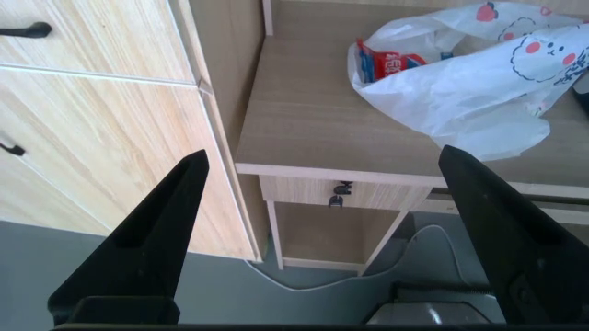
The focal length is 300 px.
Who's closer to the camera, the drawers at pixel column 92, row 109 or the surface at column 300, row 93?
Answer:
The drawers at pixel column 92, row 109 is nearer the lens.
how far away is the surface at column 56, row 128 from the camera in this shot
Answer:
Depth: 51.6 cm.
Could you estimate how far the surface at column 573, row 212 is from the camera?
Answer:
That's 53.2 cm.
